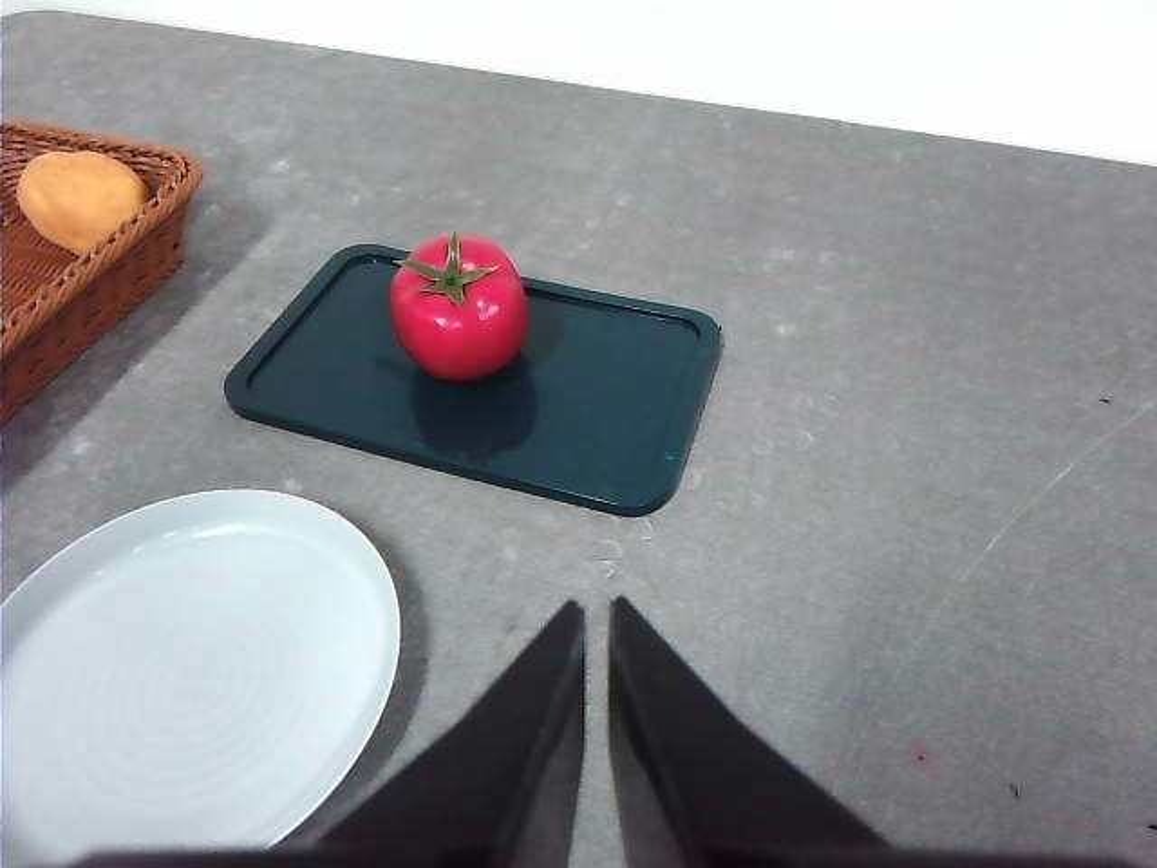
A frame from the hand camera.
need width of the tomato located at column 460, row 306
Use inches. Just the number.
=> 2.9
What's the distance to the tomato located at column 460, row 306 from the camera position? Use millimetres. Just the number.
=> 434
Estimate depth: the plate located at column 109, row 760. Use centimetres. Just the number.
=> 33.1
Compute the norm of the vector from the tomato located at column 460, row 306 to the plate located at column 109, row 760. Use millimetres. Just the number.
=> 257
